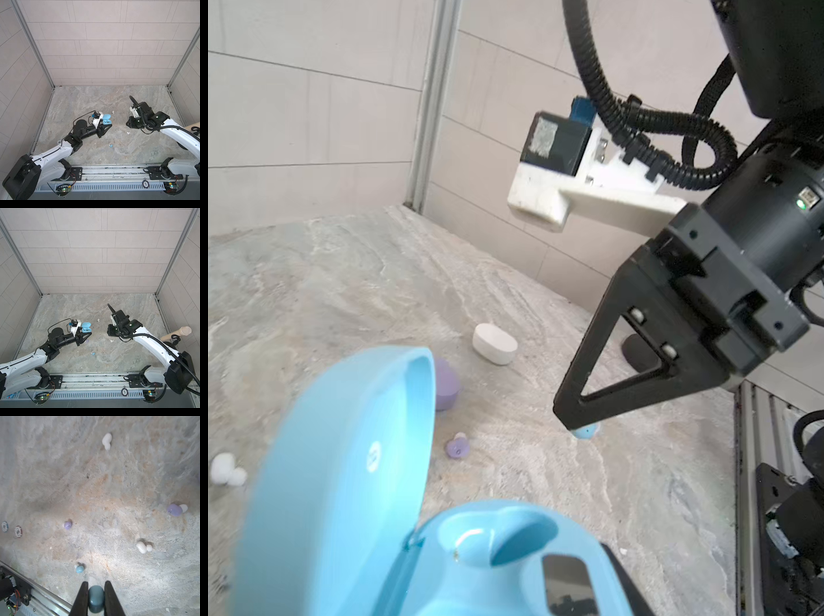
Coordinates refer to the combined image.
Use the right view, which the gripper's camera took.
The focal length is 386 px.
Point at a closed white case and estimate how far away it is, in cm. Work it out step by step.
Pixel: (494, 343)
Edge pixels: (473, 331), (514, 357)
Apparent span = √((514 − 473)² + (357 − 331)²) = 49 px
True span ≈ 6.0 cm
Depth = focal length × true span / apparent span = 386 × 6.0 / 49 = 47.3 cm
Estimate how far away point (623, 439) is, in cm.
45.7
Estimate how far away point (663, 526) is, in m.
0.38
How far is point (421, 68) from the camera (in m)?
0.71
